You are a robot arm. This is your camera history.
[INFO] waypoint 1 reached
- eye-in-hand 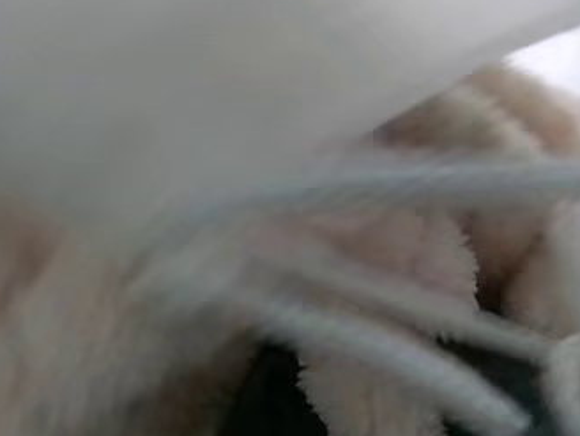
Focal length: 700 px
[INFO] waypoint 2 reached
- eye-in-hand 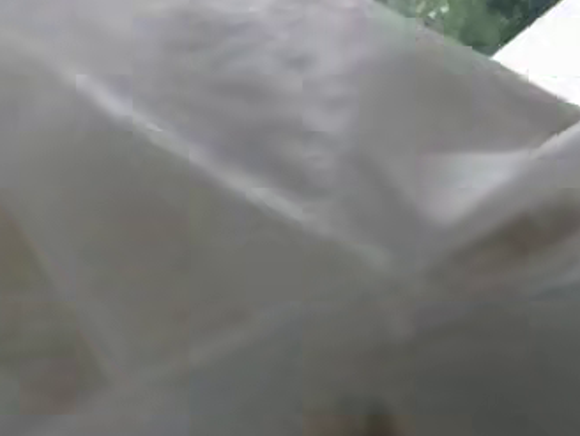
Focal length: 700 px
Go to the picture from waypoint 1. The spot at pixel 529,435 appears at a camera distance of 2 inches.
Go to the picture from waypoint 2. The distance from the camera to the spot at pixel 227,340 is 5 inches.
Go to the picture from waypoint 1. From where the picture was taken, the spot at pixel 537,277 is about 3 inches away.
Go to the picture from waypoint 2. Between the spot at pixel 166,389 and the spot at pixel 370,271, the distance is 2 inches.
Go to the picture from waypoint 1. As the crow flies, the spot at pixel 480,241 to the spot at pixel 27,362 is 2 inches.
